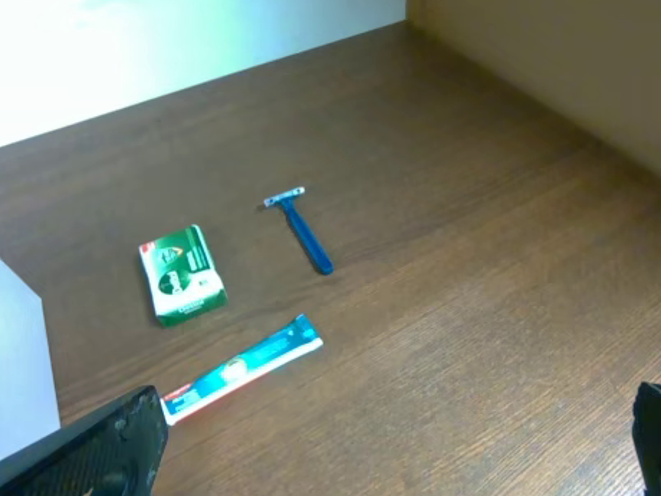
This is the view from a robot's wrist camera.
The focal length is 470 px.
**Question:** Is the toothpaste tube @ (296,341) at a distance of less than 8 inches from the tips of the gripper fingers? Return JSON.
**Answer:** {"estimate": false}

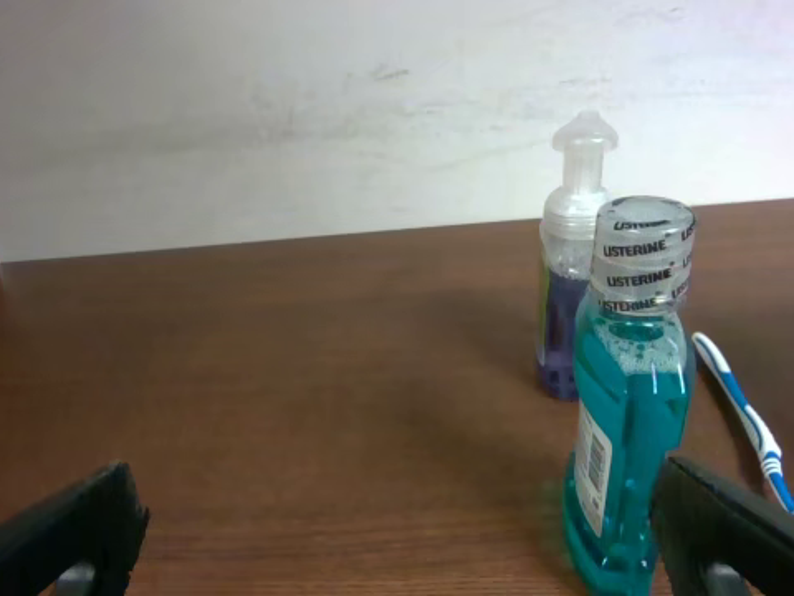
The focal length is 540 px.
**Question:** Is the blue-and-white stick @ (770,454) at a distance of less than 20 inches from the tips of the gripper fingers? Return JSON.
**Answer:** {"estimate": true}

